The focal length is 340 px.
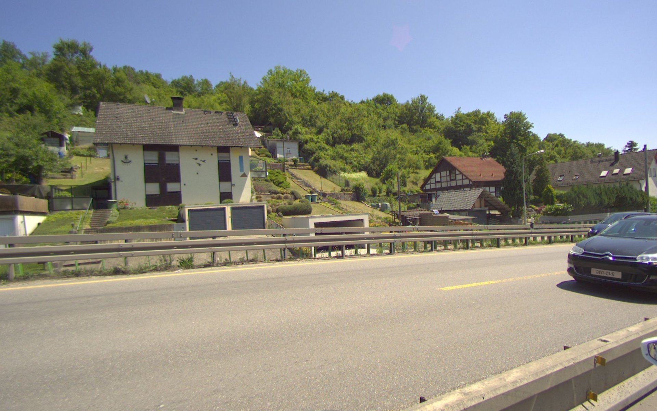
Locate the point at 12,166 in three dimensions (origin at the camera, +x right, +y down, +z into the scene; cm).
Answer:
(-2923, -364, 3086)

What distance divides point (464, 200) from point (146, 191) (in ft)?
107

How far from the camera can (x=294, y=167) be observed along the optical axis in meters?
56.7

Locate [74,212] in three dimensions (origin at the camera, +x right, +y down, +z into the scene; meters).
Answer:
(-20.00, 0.34, 26.30)

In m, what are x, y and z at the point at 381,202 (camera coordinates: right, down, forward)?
(6.20, -0.65, 41.27)

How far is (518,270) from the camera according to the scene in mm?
8354

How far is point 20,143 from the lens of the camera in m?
31.3

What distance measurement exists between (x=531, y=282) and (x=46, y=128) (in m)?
55.0

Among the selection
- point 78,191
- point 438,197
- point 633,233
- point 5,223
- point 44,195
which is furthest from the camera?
point 438,197

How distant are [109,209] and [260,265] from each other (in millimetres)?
24944

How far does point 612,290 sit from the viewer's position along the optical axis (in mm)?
6497

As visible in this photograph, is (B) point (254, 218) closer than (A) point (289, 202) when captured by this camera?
Yes

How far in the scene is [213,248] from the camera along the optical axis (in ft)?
27.9

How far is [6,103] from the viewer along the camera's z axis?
5549cm

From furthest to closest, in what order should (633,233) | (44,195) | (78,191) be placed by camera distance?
(78,191) → (44,195) → (633,233)

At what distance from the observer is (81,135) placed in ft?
158

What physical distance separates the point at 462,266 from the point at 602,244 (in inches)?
114

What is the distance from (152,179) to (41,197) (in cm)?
802

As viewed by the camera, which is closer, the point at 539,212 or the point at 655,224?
the point at 655,224

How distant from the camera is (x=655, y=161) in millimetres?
55710

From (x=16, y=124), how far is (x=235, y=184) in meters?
28.8

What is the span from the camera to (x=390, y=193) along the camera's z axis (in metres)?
48.3

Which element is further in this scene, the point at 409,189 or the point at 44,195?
the point at 409,189
